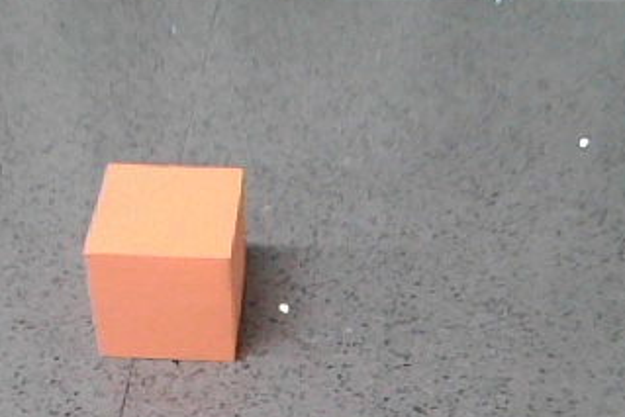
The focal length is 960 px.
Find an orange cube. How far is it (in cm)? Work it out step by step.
Location: (165, 243)
Edge pixels: (160, 356), (168, 164)
Size in pixels = √((168 − 160)² + (356 − 164)²) = 192 px
Real size ≈ 8.4 cm
Distance = focal length × real size / size in pixels = 960 × 8.4 / 192 = 42.0 cm
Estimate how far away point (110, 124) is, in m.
0.558
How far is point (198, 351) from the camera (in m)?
0.421
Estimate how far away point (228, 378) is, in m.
0.417
